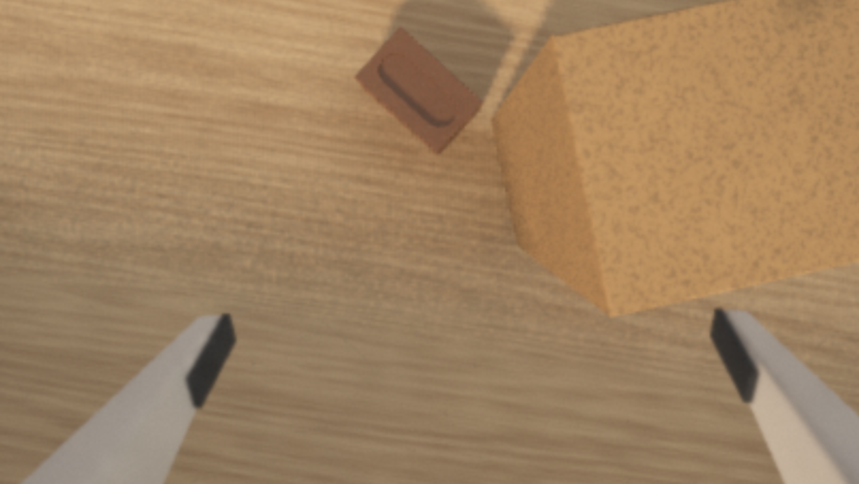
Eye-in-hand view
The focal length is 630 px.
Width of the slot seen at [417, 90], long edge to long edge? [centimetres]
~2.0 centimetres

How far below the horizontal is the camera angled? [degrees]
~85 deg

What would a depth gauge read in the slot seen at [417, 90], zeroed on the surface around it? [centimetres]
~0.4 centimetres

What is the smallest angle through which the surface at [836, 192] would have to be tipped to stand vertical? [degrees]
~90 deg

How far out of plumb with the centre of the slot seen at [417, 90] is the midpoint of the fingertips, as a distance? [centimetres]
~8.6 centimetres

